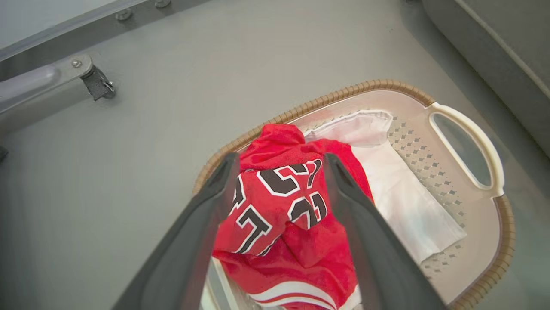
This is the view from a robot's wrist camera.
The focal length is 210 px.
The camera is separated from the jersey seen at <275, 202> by 17 centimetres.
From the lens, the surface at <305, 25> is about 45 centimetres away.
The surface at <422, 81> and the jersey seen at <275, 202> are 42 centimetres apart.
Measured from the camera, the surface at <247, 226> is 17 centimetres away.
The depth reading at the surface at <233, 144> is 22 centimetres.
